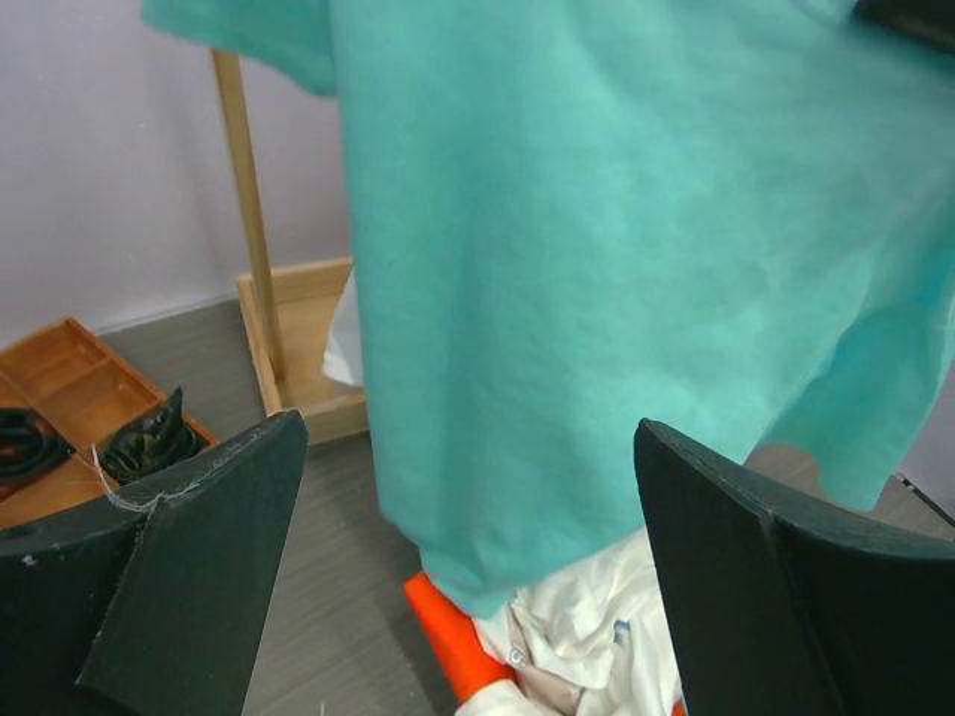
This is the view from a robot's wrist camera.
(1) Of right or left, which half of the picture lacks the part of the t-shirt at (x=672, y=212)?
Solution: left
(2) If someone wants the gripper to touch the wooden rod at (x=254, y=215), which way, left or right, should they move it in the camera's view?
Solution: left
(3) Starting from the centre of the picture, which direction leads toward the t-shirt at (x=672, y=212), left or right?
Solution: right
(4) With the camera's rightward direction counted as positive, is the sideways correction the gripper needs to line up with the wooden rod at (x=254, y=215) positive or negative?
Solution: negative
